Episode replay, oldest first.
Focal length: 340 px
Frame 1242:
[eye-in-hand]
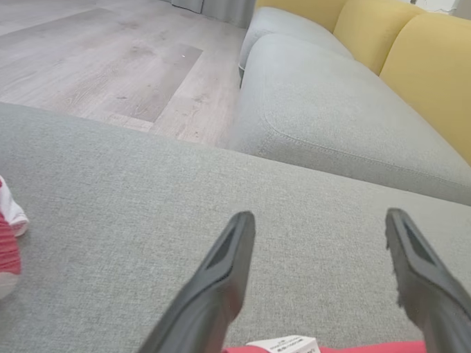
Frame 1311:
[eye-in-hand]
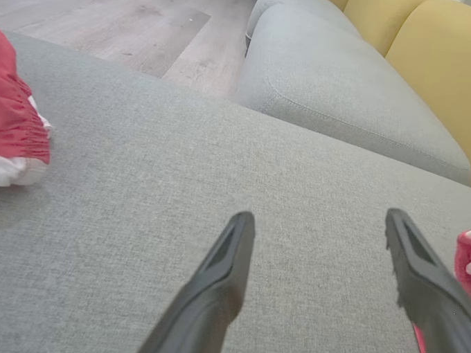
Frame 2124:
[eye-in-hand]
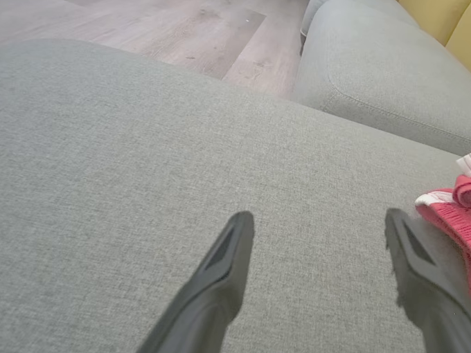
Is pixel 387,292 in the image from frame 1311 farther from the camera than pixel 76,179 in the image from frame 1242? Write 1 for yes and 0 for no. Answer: 0
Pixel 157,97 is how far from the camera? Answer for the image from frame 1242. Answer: About 150.5 cm.
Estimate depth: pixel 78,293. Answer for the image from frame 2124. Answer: About 19.0 cm.
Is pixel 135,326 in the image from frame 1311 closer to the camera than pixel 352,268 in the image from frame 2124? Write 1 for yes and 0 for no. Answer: 1
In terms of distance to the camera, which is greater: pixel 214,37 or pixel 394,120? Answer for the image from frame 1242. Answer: Pixel 214,37.
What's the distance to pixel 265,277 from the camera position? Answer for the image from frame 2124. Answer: About 20.7 cm.
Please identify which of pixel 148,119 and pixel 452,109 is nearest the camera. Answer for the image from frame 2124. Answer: Pixel 148,119.
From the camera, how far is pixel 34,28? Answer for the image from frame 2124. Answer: About 131.3 cm.
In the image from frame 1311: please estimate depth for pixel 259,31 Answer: About 116.9 cm.
